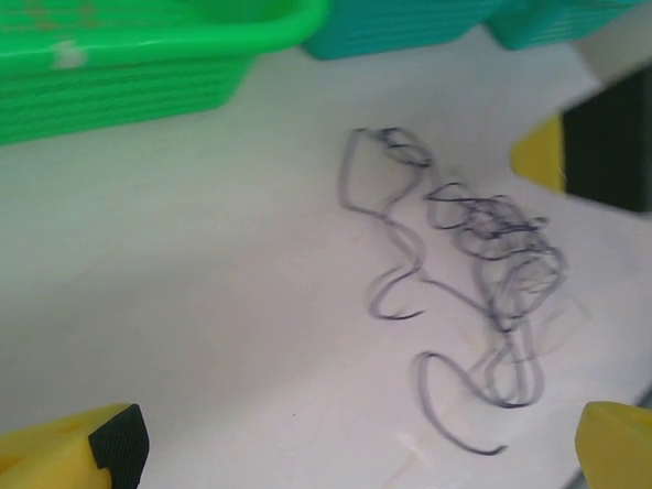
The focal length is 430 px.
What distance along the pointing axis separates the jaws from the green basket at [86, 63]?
11.3 centimeters in the pointing direction.
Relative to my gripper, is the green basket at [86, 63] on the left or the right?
The answer is left.
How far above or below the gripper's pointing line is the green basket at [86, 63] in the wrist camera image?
Looks like 7.0 centimeters up.
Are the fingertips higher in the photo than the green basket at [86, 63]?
No.
